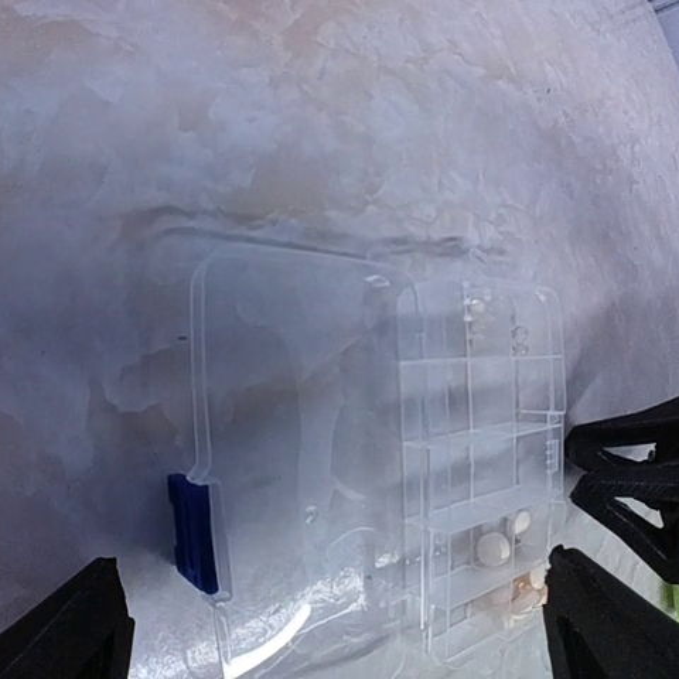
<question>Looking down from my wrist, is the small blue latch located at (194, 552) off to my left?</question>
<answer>Yes.</answer>
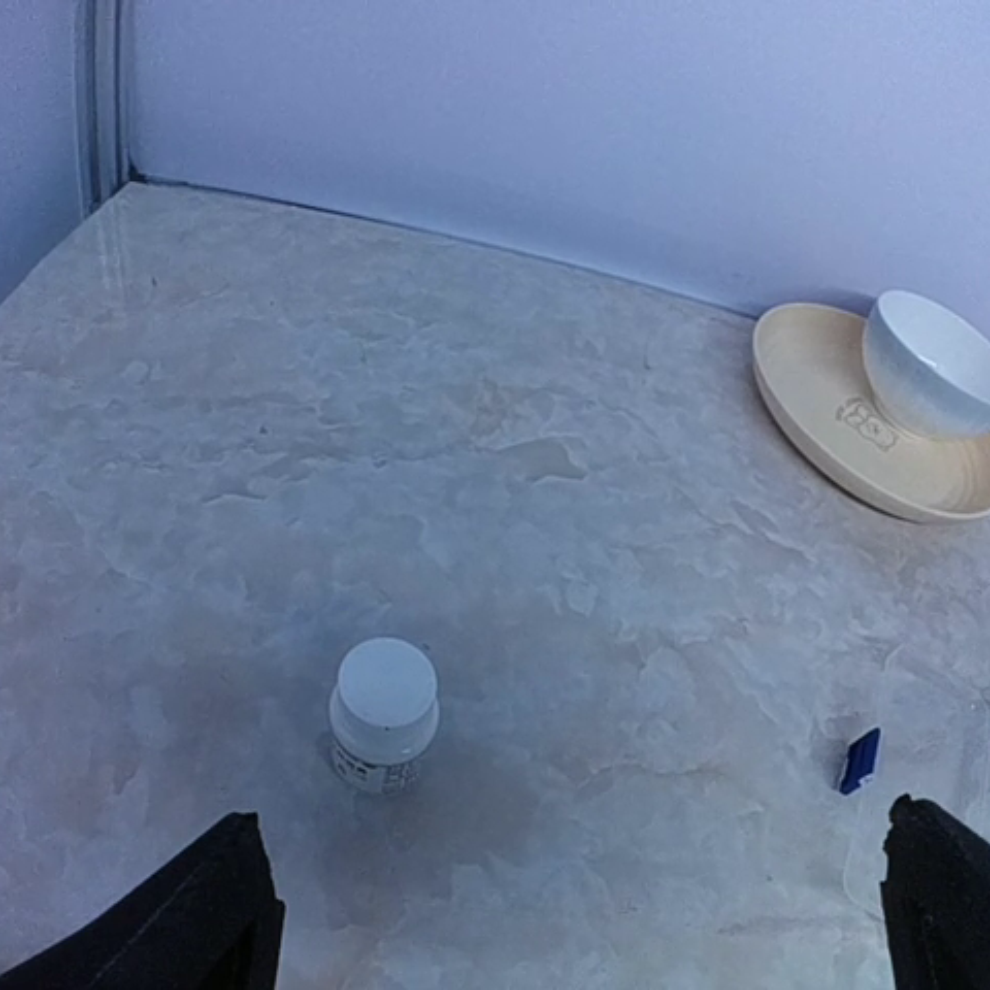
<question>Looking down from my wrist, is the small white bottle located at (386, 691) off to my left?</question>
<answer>Yes.</answer>
